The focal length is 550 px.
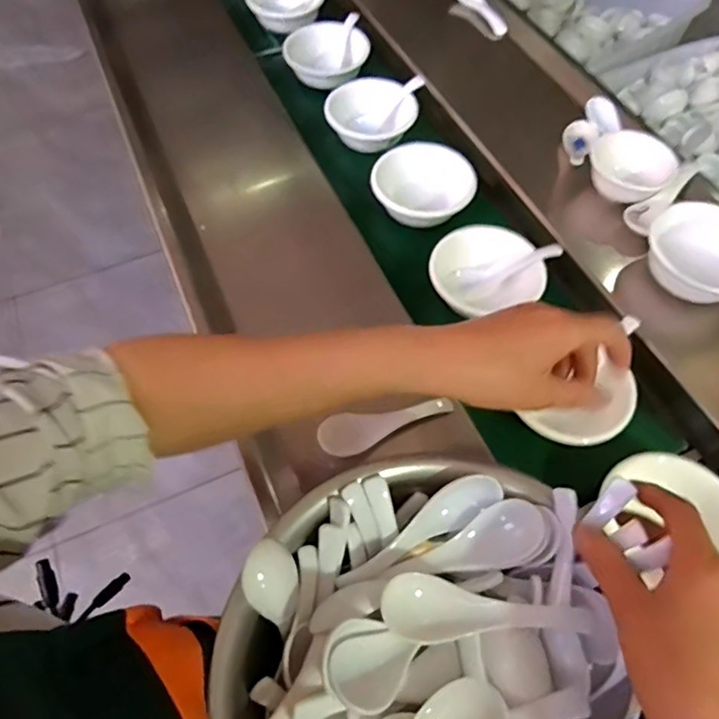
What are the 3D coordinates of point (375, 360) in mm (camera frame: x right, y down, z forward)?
(9, 1, 311)

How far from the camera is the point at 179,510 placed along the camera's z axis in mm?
1395

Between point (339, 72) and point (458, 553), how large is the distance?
660 millimetres

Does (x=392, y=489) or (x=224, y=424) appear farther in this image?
(x=392, y=489)

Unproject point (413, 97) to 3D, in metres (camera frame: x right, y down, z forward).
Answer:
(0.068, -0.331, 0.693)

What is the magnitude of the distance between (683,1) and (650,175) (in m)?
1.656

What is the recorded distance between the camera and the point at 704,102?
147.5cm

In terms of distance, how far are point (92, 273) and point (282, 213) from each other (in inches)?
27.59

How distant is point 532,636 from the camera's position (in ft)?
1.003

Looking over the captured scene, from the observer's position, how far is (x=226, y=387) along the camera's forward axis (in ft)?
1.047

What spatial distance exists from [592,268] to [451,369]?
1.277ft

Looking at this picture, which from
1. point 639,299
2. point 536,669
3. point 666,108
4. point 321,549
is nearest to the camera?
point 536,669

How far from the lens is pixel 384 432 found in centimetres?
46.1

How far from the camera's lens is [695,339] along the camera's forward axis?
0.552 meters

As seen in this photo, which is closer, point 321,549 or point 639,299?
point 321,549

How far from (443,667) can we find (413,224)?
0.455m

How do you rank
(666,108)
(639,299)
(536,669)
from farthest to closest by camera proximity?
1. (666,108)
2. (639,299)
3. (536,669)

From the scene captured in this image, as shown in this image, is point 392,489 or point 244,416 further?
point 392,489

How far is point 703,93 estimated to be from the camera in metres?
1.477

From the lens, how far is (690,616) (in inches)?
9.69

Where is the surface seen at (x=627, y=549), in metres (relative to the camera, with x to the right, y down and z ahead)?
(0.151, 0.107, 0.310)

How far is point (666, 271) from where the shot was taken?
542 millimetres

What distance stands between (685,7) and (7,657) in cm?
232.3
